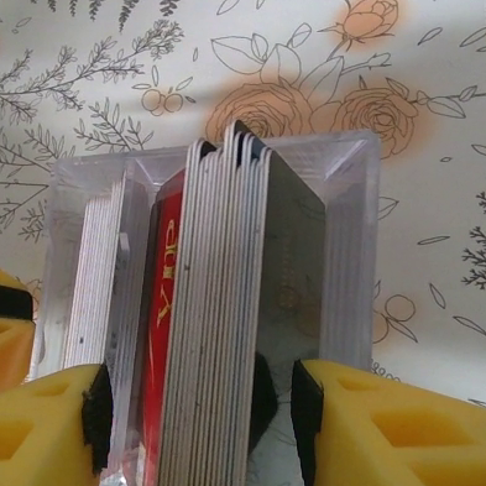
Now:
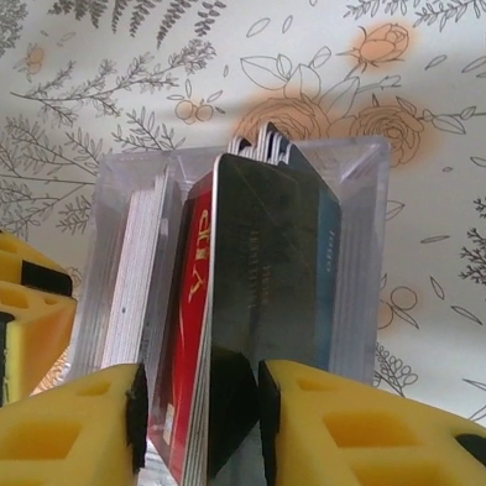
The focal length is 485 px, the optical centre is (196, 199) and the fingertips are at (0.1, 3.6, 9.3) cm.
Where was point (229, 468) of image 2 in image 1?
out of view
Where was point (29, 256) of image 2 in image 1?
out of view
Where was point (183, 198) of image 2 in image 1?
[150, 202]
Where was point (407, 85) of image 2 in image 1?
[398, 64]
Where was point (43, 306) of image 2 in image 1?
out of view
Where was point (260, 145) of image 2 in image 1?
[227, 149]
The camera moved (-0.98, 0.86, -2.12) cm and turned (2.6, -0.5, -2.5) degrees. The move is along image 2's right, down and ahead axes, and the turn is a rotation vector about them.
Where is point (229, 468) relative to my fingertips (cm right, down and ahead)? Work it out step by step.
Same point in image 1: out of view, so can't triangulate
Depth by eye ≈ 9.2 cm
Right of the camera = (x - centre x) * depth / focal length = (229 - 196) * 9.2 / 485 = 0.6 cm
Down from the camera = (y - centre y) * depth / focal length = (468 - 199) * 9.2 / 485 = 5.1 cm
From the fingertips = (right, down, depth) - fingertips = (0.6, 5.1, 9.2) - (0.1, 3.6, 9.3) = (0.5, 1.5, -0.1) cm
Would the fingertips close on that exact spot? maybe
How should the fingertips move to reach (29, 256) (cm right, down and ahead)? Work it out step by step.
Same point in image 1: out of view, so can't triangulate
Depth by eye ≈ 18.8 cm
Right of the camera = (x - centre x) * depth / focal length = (29 - 196) * 18.8 / 485 = -6.5 cm
Down from the camera = (y - centre y) * depth / focal length = (256 - 199) * 18.8 / 485 = 2.2 cm
From the fingertips = (right, down, depth) - fingertips = (-6.5, 2.2, 18.8) - (0.1, 3.6, 9.3) = (-6.6, -1.4, 9.5) cm
Would the fingertips close on that exact spot? no
